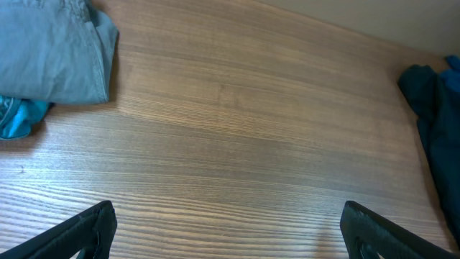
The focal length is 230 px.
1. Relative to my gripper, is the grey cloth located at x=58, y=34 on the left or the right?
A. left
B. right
A.
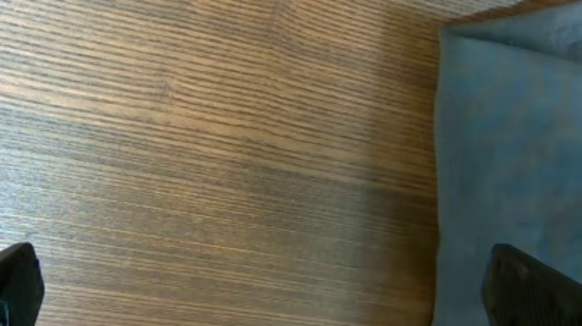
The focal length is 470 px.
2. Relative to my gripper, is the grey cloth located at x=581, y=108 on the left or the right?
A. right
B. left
A.
